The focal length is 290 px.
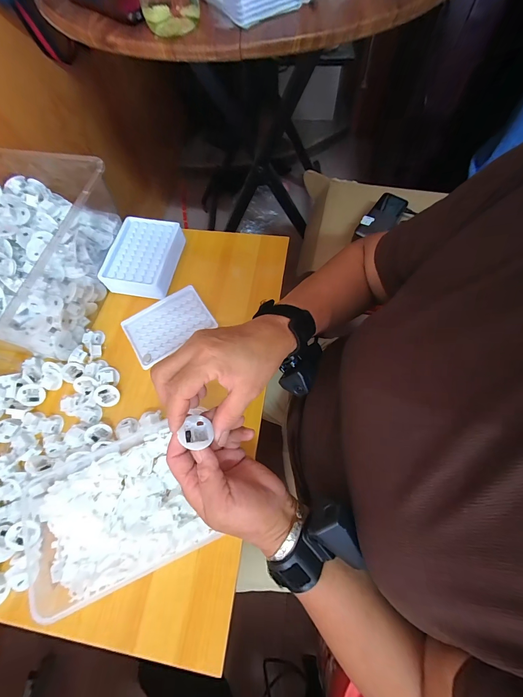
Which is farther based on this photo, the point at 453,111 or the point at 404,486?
the point at 453,111

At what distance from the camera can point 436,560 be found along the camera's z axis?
18.3 centimetres

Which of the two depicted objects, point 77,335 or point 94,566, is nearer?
point 94,566

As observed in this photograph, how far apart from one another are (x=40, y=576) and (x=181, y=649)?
0.17 m

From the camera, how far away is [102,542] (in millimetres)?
332

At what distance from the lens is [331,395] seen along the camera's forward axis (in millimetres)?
311

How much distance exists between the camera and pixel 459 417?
18.9 cm

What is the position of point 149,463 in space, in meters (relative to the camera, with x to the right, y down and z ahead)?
(-0.145, 0.148, 0.367)

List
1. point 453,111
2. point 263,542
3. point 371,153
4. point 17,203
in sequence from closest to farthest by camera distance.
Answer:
point 263,542 → point 17,203 → point 453,111 → point 371,153

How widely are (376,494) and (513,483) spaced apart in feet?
0.29

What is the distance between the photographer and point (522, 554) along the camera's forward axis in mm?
154

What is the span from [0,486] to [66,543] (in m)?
0.12

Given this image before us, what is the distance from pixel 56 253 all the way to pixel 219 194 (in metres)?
0.94

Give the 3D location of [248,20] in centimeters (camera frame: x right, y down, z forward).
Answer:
(-1.7, -42.2, 36.7)

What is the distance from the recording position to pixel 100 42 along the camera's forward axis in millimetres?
398

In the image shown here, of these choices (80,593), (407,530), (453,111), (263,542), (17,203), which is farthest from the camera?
(453,111)

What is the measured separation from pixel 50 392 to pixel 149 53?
0.49 m

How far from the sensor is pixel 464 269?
209 millimetres

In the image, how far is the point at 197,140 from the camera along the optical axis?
1201 millimetres

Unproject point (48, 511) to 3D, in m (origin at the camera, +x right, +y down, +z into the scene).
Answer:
(-0.253, 0.194, 0.340)

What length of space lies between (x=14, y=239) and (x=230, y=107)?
1.00 m

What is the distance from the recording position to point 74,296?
16.48 inches

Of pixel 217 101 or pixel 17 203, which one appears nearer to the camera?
pixel 17 203
